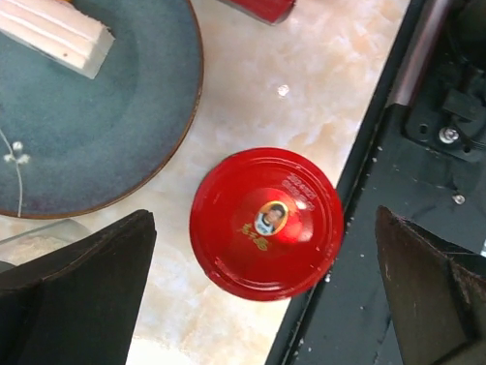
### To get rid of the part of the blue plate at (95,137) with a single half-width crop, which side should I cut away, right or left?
left

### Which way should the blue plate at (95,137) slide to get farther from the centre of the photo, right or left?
left

